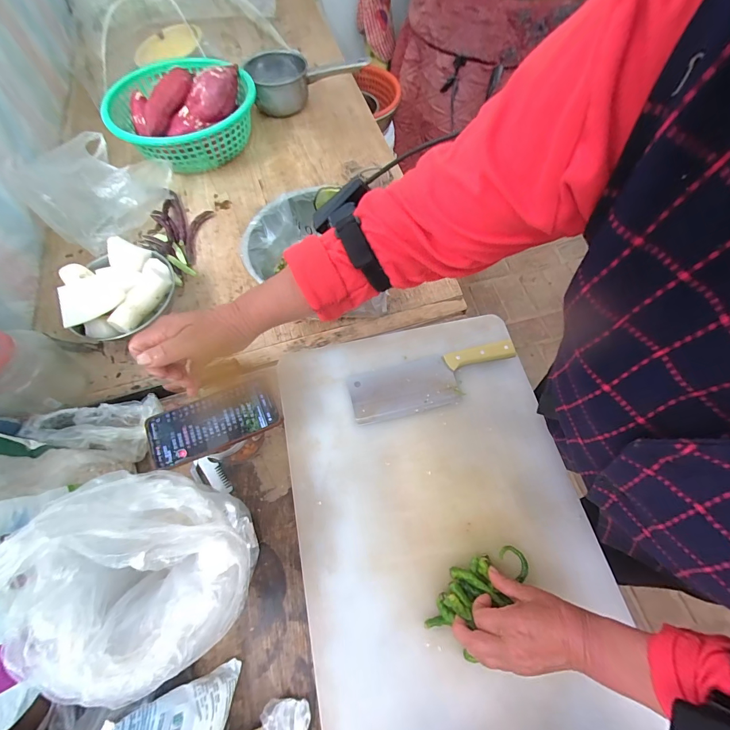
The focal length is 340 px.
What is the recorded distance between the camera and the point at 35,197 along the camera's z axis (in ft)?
2.15

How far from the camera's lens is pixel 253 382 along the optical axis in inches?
22.13

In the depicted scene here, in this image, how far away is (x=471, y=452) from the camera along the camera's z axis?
51.7cm

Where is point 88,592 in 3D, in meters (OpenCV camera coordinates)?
(-0.239, 0.197, 0.298)

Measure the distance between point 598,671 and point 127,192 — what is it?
1061 mm

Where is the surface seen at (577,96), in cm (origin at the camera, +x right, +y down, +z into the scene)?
(10.6, -13.4, 17.2)

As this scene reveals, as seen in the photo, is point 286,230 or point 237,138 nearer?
point 286,230

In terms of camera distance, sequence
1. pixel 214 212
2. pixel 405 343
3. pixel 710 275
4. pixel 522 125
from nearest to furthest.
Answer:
pixel 710 275
pixel 522 125
pixel 405 343
pixel 214 212

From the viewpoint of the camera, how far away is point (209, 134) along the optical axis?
2.446ft

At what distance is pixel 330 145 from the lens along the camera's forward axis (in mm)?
869

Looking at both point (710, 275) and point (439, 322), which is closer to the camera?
point (710, 275)

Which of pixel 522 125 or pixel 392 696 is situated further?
pixel 392 696

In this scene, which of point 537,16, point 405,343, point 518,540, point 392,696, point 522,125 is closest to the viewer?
point 522,125

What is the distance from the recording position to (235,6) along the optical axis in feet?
3.50

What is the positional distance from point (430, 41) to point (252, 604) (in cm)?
179.4

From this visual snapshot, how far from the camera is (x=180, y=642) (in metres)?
0.29

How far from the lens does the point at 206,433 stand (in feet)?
1.45

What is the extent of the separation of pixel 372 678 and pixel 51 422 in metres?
0.57

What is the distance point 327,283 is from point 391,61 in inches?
71.50

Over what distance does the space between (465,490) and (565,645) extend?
0.19 metres

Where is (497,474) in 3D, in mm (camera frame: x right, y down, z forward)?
(195, 161, 508)

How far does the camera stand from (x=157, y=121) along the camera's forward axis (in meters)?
0.85

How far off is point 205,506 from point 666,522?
38.7cm
